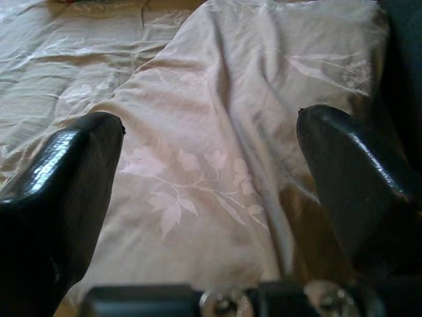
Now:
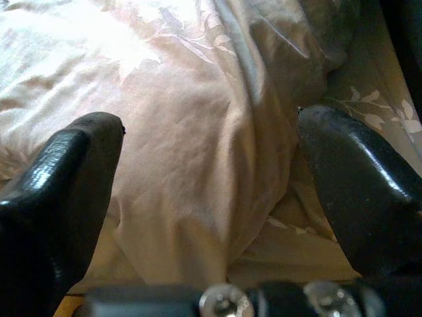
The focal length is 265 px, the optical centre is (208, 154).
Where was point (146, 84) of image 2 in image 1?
[186, 246]
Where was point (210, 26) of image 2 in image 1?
[244, 189]
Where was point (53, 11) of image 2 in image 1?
hidden
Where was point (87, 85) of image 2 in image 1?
[132, 237]
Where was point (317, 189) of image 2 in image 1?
on the gripper
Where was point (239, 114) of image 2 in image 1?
hidden
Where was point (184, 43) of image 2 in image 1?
[220, 202]
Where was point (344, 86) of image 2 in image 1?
hidden
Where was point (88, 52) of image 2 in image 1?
[133, 197]
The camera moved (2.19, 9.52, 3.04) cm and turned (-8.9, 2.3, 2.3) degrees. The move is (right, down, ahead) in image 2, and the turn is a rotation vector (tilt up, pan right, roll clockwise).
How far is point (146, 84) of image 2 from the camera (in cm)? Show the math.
Match in image 1: (186, 246)
Lens distortion: small
Without the rotation = (186, 246) rotated by (8.9, -2.3, -2.3) degrees = (179, 203)
Parallax in y = 203 - 84 = 119 px
Pixels from centre = 203 - 154 = 49 px
Depth = (focal length * move down - pixels from centre * move ahead) / parallax = (265 * 9.52 - 49 * 3.04) / 119 = (2522.8 - 148.96) / 119 = 2373.84 / 119 = 19.9 cm
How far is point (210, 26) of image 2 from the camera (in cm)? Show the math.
Match in image 1: (244, 189)
Lens distortion: small
Without the rotation = (244, 189) rotated by (8.9, -2.3, -2.3) degrees = (233, 146)
Parallax in y = 146 - 26 = 120 px
Pixels from centre = 146 - 154 = -8 px
Depth = (focal length * move down - pixels from centre * move ahead) / parallax = (265 * 9.52 - (-8) * 3.04) / 120 = (2522.8 - (-24.32)) / 120 = 2547.12 / 120 = 21.2 cm
